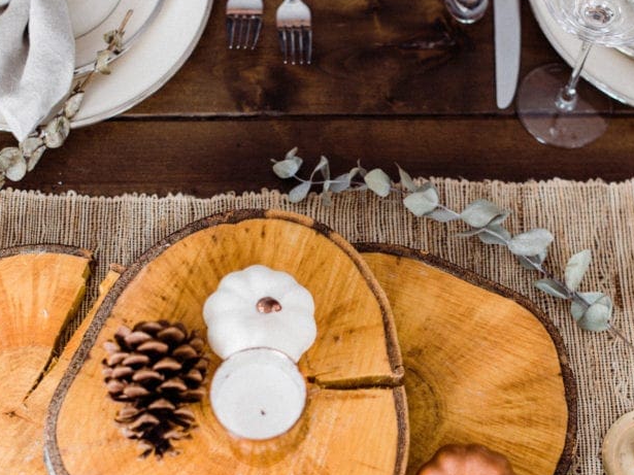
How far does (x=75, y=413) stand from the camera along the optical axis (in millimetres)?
714

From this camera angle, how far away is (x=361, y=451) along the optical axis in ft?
2.35

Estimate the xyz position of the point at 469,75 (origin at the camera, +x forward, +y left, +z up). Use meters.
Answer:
(0.98, -0.17, 0.18)

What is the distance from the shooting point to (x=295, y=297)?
0.73m

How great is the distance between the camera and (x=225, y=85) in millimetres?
973

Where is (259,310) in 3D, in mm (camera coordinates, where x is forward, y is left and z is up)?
(712, 47, -60)

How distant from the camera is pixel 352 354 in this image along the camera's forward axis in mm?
746

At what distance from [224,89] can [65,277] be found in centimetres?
27

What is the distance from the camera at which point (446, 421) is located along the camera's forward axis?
0.80 meters

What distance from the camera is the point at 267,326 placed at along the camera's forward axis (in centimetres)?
71

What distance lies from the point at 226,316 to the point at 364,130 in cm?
33

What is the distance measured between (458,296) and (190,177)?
1.06ft

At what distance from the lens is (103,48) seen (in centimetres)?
90

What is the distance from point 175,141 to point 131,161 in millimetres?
52

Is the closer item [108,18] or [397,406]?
[397,406]

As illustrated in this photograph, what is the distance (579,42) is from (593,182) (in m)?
0.15

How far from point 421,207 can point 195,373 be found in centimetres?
31

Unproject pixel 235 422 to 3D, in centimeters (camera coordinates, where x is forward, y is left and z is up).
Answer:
(70, 7, -15)

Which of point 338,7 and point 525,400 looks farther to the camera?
point 338,7

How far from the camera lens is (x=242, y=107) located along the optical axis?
0.97 metres
